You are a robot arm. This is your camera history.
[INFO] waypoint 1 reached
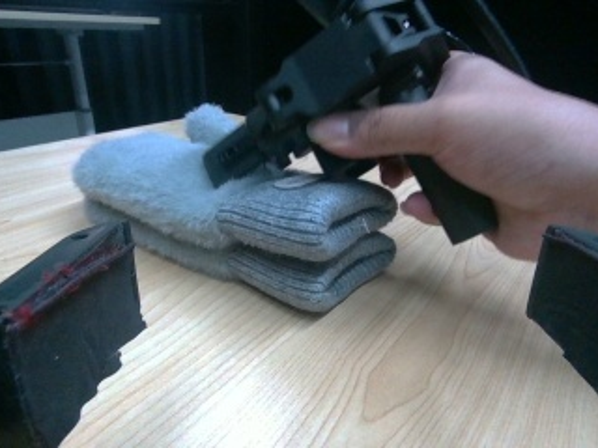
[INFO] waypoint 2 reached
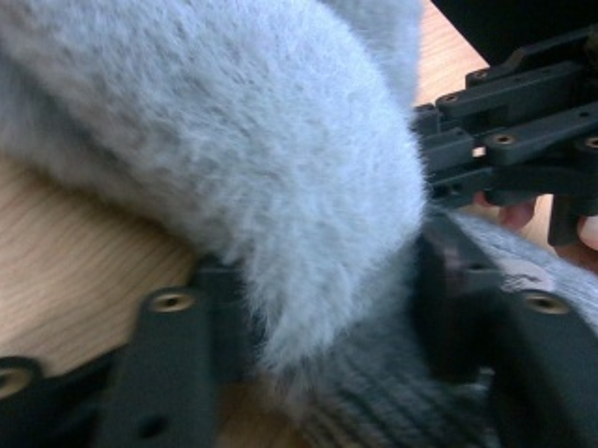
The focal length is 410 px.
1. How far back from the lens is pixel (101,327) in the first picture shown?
77 mm
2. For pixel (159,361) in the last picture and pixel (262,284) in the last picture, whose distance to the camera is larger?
pixel (262,284) in the last picture
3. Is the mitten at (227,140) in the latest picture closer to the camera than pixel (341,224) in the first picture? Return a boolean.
true
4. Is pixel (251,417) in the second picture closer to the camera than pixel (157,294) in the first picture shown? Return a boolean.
true
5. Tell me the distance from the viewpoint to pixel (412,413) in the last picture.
77 mm
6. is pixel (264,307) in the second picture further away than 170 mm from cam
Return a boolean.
false
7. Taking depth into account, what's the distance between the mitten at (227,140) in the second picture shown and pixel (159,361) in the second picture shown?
42 mm
